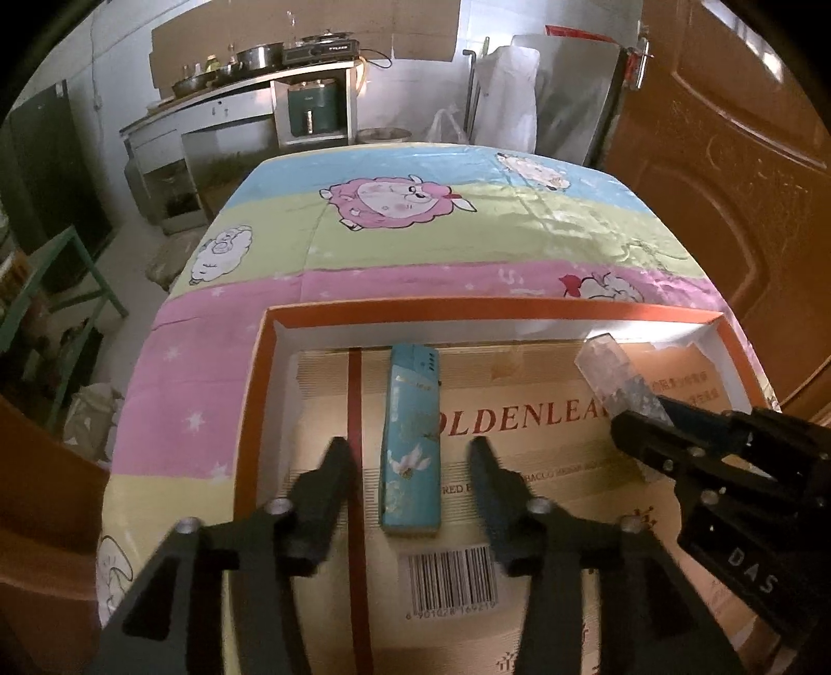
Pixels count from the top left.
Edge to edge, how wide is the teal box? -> Roughly 21 millimeters.
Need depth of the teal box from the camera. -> Roughly 112 millimeters.
